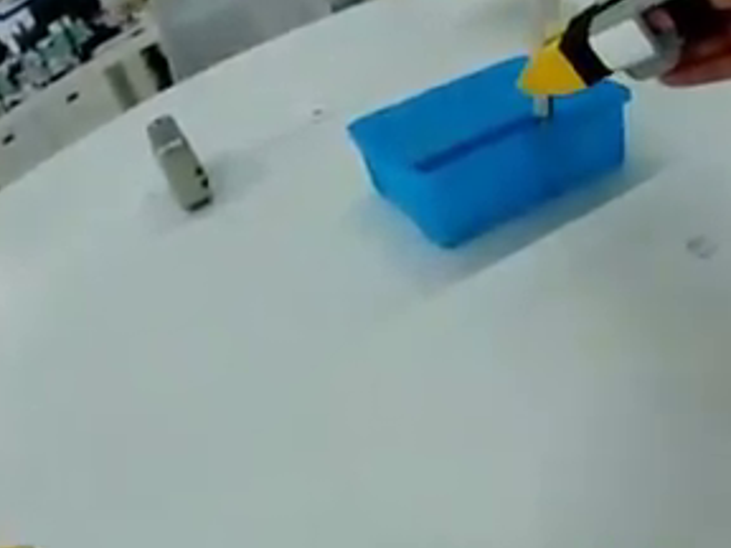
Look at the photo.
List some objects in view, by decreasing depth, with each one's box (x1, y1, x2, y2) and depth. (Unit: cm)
gray small box: [147, 114, 213, 211], 46.1 cm
blue plastic bin: [348, 58, 629, 246], 38.5 cm

